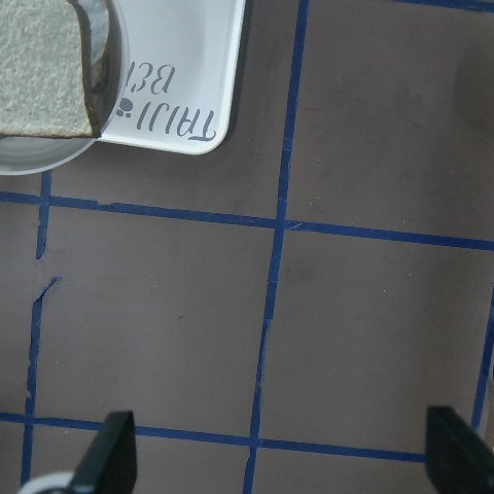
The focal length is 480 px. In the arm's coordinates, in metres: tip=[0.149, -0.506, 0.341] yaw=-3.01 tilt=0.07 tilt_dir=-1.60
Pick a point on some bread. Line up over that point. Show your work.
Bread: pixel (24, 50)
Spot straight below the gripper: (253, 294)
Error right in the picture ≈ -0.162 m
Error up in the picture ≈ 0.197 m
Picture right, in the arm's axes = (cos(yaw), sin(yaw)) = (cos(-3.01), sin(-3.01)) = (-0.991, -0.131)
Picture up, in the arm's axes = (-sin(yaw), cos(yaw)) = (0.131, -0.991)
Move = error right × picture right + error up × picture up = -0.162 × (-0.991, -0.131) + 0.197 × (0.131, -0.991) = (0.186, -0.174) m
New position = tip + move = (0.149, -0.506) + (0.186, -0.174) = (0.335, -0.680) m
Distance to move = √(0.186² + (-0.174)²) = 0.255 m
Lined up to begin with (within 0.02 m)? 0.255 ≥ 0.02, so no
